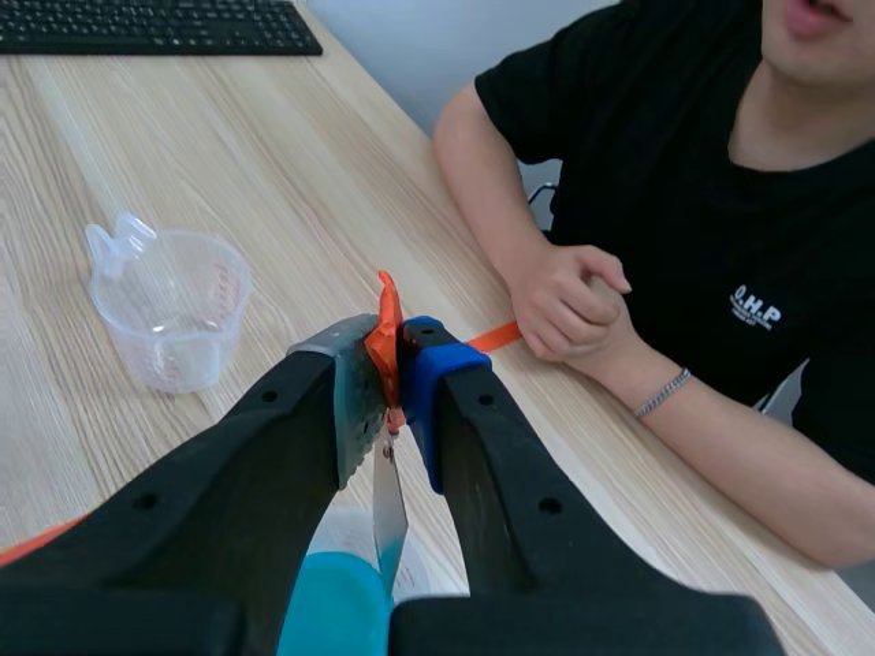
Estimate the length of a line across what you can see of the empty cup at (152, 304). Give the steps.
Physical size ≈ 9.1 cm
Endpoints: (89, 289), (240, 326)
Size in pixels = √((240 − 89)² + (326 − 289)²) = 155 px
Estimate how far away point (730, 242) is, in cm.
50.9
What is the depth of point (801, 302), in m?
0.488
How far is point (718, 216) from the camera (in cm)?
50.8
